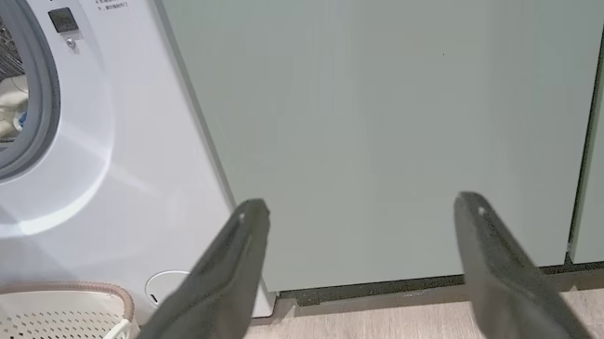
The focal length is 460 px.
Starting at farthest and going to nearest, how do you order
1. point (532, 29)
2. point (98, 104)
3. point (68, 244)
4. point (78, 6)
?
point (68, 244), point (98, 104), point (78, 6), point (532, 29)

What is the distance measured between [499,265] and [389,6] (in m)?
0.37

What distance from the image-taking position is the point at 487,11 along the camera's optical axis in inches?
15.79

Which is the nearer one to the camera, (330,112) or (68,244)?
(330,112)

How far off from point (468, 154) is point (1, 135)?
62.0 cm

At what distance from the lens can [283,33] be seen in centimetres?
43.3

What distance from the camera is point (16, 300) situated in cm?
68.7

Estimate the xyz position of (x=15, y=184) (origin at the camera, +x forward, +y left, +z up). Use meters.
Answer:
(0.604, 0.355, -0.018)

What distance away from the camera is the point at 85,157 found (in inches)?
22.10

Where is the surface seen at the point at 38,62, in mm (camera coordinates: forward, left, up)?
(496, 272, 111)

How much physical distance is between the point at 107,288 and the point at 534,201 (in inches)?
22.14

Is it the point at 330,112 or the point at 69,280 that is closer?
the point at 330,112

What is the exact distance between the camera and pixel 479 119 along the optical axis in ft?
1.53

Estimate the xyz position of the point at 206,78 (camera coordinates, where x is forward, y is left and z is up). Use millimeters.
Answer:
(468, 96, 92)

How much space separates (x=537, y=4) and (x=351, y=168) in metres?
0.26

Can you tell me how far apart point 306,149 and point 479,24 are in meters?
0.22

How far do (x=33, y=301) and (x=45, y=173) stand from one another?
8.50 inches

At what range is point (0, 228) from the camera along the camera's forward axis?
2.099ft

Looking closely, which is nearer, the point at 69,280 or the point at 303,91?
the point at 303,91

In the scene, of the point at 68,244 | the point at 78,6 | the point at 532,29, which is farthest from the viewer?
the point at 68,244

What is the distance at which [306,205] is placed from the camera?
1.825 ft

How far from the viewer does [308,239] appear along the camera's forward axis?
590mm

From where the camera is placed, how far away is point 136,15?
43.6 cm
